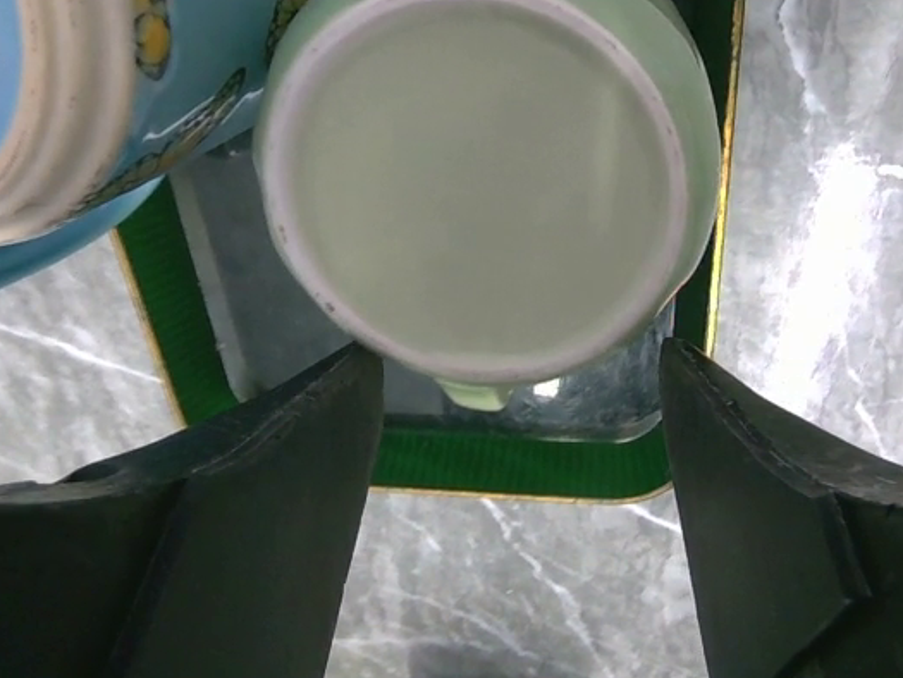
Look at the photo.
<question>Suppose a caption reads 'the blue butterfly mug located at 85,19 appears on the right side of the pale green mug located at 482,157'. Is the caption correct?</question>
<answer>No</answer>
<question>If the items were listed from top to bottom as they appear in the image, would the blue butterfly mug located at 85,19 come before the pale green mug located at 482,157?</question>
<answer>Yes</answer>
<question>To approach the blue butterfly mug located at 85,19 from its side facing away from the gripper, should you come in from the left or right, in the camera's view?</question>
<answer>Left</answer>
